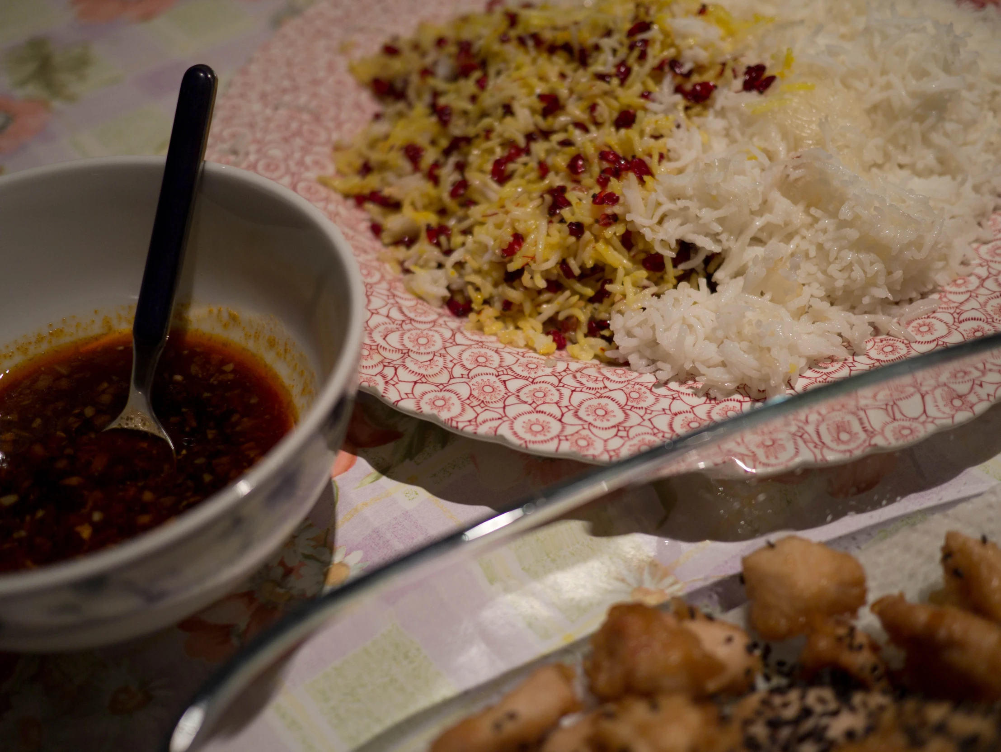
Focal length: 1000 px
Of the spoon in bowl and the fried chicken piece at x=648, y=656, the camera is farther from the spoon in bowl.
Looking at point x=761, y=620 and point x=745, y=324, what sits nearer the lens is point x=761, y=620.
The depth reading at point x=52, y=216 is 31.0cm.
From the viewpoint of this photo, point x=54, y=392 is 30.6cm away.
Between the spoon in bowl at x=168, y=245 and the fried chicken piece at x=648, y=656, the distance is 18.5cm.
